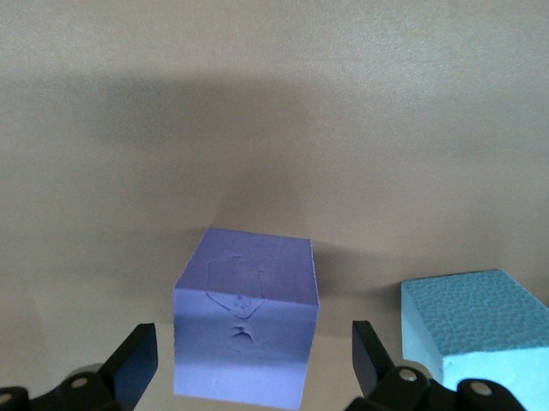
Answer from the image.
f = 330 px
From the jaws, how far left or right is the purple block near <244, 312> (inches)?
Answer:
0.1 inches to the left
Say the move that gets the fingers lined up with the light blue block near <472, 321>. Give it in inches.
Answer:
4.2 inches to the right / 0.2 inches up
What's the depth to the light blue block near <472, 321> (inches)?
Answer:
Roughly 6.3 inches
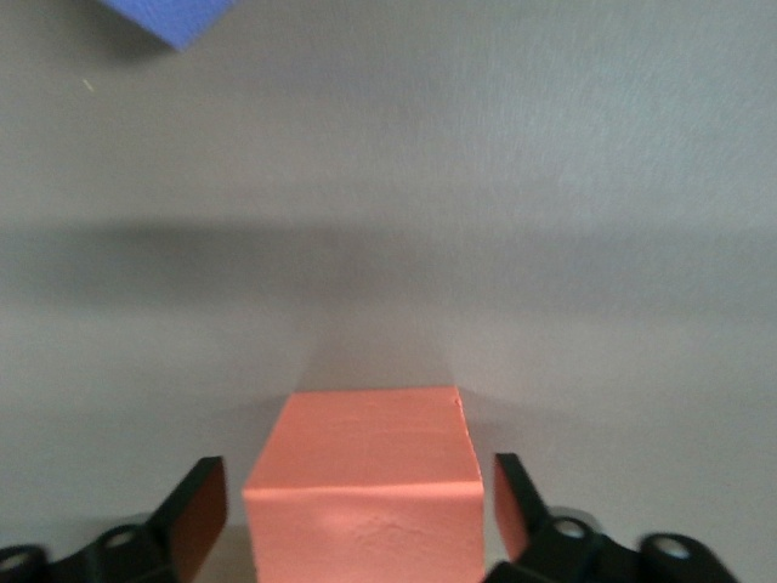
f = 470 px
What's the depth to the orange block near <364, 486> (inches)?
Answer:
Roughly 4.6 inches
